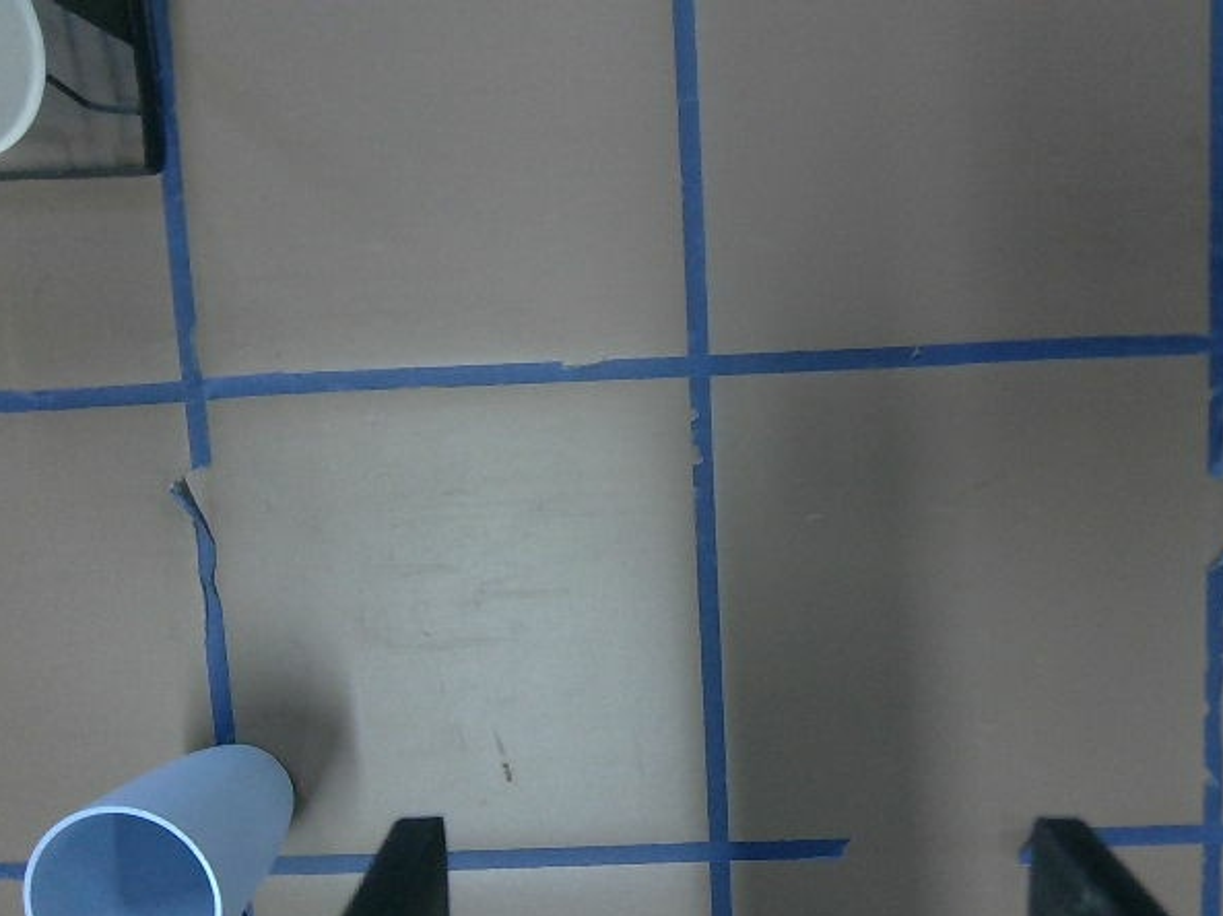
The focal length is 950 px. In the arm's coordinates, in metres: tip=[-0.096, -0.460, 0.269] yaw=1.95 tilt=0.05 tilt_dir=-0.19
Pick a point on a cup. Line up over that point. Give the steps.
Cup: at (137, 881)
Going straight down, the gripper lands at: (701, 536)
Error right in the image: about -0.233 m
Error up in the image: about -0.130 m
Image right, in the arm's axes = (cos(yaw), sin(yaw)) = (cos(1.95), sin(1.95)) = (-0.370, 0.929)
Image up, in the arm's axes = (-sin(yaw), cos(yaw)) = (-0.929, -0.370)
Move = error right * image right + error up * image up = -0.233 * (-0.370, 0.929) + (-0.130) * (-0.929, -0.370) = (0.207, -0.168) m
Target = tip + move = (-0.096, -0.460) + (0.207, -0.168) = (0.111, -0.628) m
Length of the move = sqrt(0.207^2 + (-0.168)^2) = 0.267 m
Lined up to begin with (within 0.02 m)? 0.267 >= 0.02, so no
